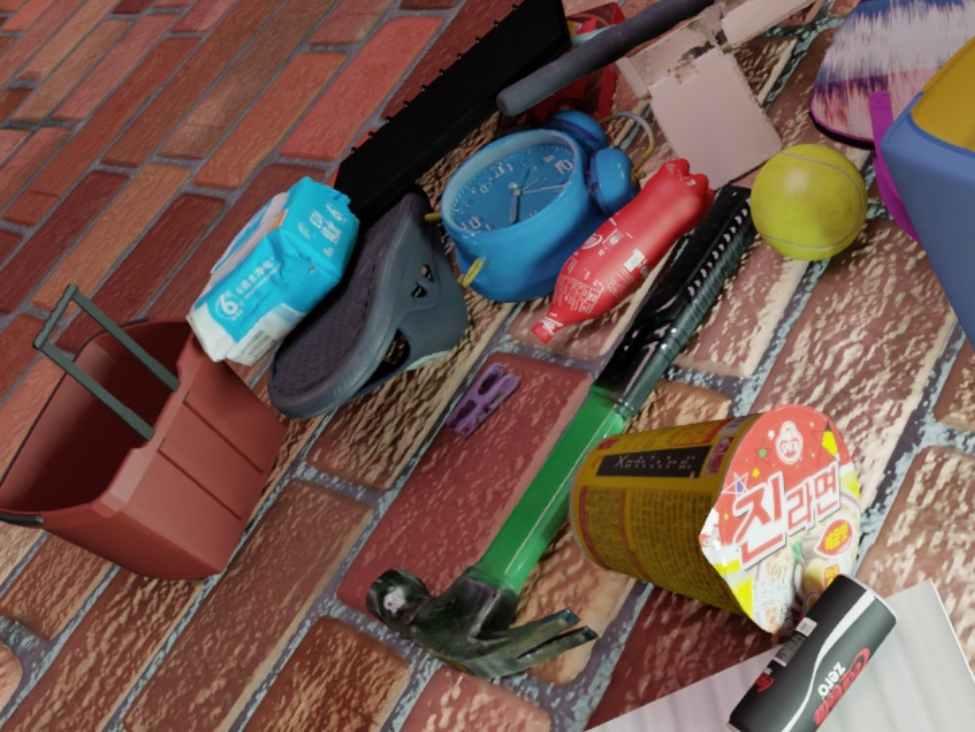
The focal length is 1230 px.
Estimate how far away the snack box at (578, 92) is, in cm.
94.0
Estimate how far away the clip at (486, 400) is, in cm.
75.6
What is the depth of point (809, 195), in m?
0.657
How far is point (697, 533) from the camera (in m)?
0.529
